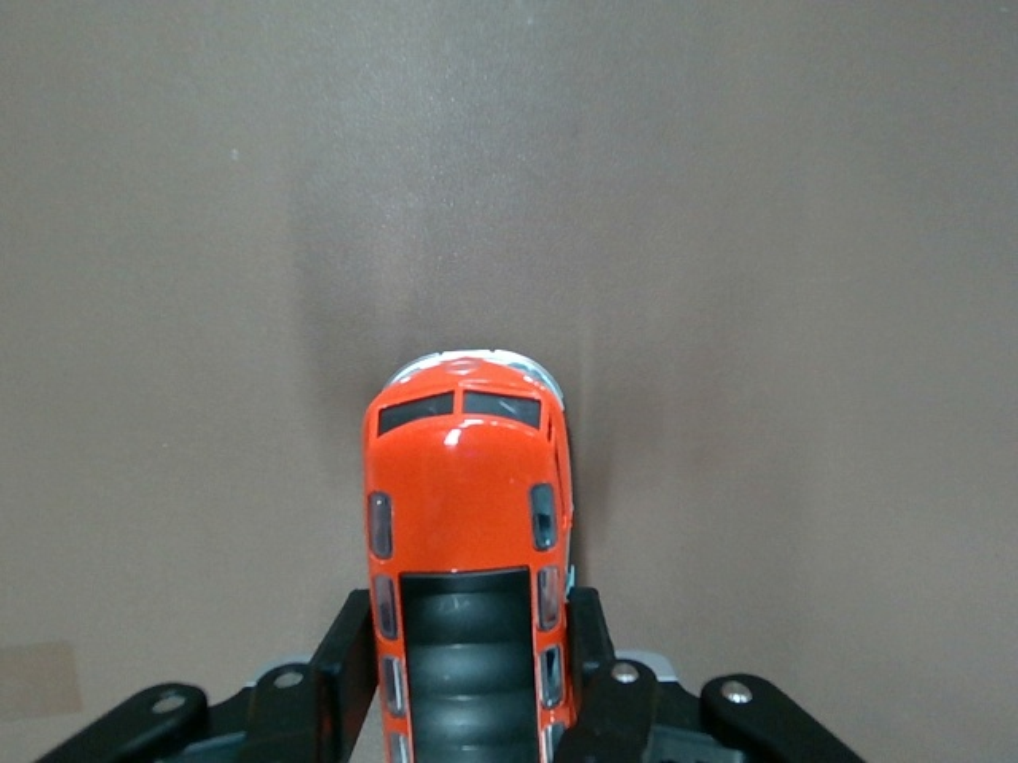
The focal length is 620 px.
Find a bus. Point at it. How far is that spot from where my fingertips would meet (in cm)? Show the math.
Where the fingertips would meet: pixel (475, 621), depth ≈ 16.4 cm
Bus: pixel (468, 485), depth ≈ 13.2 cm
Forward = object depth - fingertip depth = 13.2 - 16.4 = -3.2 cm
Right of the fingertips ≈ 0.1 cm
Down from the fingertips ≈ -4.1 cm
Distance = sqrt(forward^2 + right^2 + down^2) = sqrt((-3.2)^2 + 0.1^2 + (-4.1)^2) = 5.2 cm
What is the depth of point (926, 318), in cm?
17.5
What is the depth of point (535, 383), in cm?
15.1
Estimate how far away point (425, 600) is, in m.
0.133
